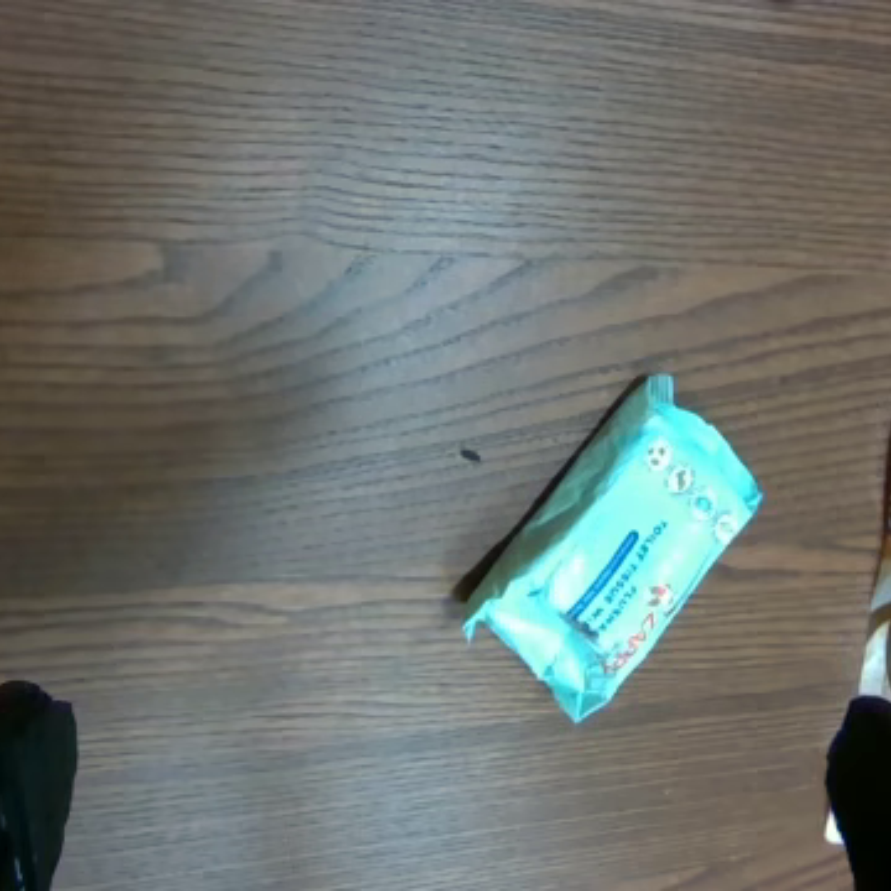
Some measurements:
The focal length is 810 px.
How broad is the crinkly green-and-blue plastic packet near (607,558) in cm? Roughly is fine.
7 centimetres
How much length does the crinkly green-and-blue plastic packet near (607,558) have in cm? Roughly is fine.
12 centimetres
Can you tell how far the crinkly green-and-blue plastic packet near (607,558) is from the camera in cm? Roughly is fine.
31 centimetres
